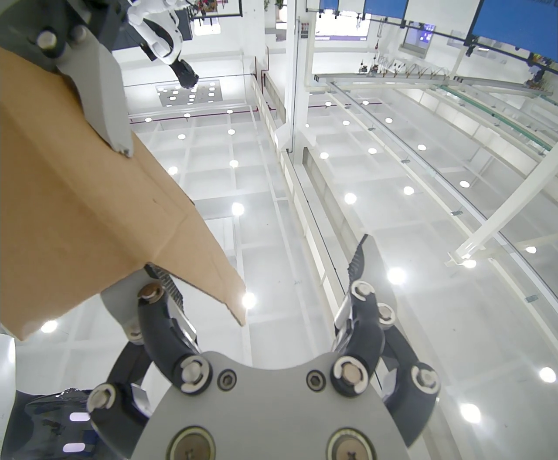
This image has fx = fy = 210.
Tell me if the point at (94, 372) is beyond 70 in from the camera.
Yes

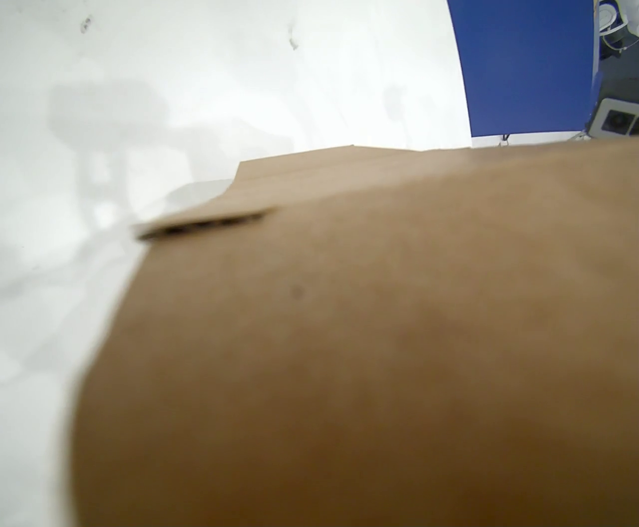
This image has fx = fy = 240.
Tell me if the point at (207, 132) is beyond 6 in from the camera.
Yes

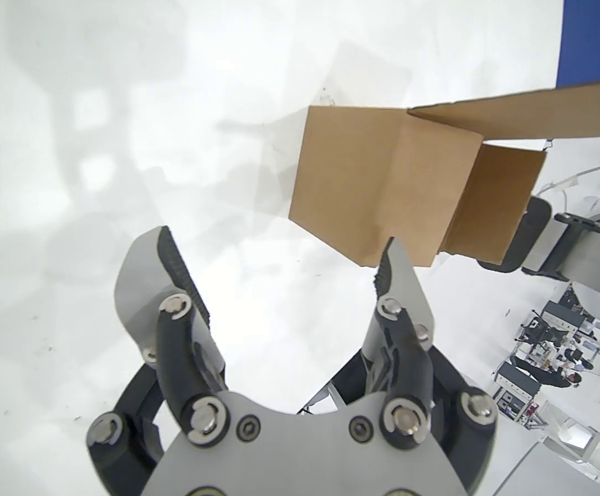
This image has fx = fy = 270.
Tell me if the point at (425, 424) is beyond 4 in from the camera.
No

